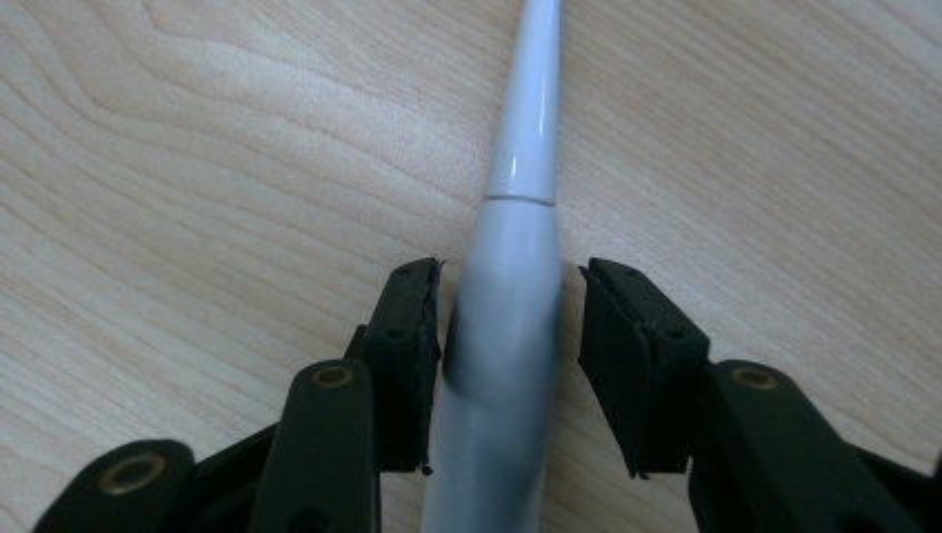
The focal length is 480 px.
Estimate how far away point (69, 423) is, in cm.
12.1
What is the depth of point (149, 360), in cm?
12.0
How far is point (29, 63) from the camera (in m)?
0.122
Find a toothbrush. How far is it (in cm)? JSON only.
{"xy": [498, 367], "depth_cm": 8.4}
